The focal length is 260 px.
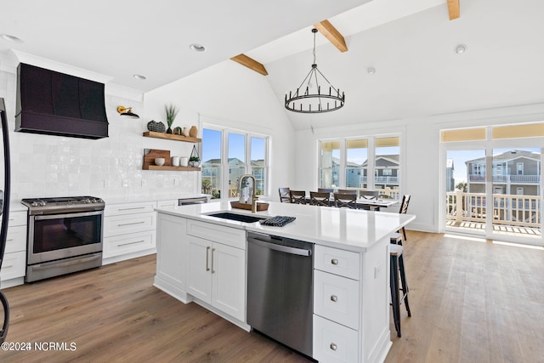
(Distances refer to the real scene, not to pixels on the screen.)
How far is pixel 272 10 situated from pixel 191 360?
280 centimetres

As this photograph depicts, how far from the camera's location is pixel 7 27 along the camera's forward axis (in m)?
2.49

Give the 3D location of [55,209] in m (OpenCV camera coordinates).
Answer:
(-2.60, 0.34, 3.14)

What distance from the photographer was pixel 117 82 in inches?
157

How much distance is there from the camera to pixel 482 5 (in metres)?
3.92

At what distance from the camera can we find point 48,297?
2.77 meters

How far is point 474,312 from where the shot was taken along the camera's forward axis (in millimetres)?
2510

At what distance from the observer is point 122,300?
2.69 m

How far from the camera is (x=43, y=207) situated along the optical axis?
3061 mm

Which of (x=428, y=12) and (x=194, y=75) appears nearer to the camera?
(x=428, y=12)

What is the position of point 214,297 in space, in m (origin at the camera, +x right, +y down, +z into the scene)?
(-0.52, 1.05, 2.36)

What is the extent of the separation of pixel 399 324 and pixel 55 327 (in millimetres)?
2874

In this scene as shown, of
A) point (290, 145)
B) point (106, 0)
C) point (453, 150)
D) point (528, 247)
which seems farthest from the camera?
point (290, 145)

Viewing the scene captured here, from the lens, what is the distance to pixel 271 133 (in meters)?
7.27

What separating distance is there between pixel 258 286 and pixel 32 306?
234 cm

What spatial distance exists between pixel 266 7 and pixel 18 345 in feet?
10.8

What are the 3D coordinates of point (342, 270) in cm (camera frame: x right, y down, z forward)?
(43, 55, 161)

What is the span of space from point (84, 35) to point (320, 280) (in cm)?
319

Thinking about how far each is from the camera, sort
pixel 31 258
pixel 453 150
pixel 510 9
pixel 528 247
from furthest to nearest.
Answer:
pixel 453 150
pixel 528 247
pixel 510 9
pixel 31 258

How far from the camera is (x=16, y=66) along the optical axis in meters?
3.22

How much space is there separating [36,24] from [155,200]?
2440 mm

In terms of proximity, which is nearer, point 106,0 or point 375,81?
point 106,0

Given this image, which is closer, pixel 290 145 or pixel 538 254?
pixel 538 254
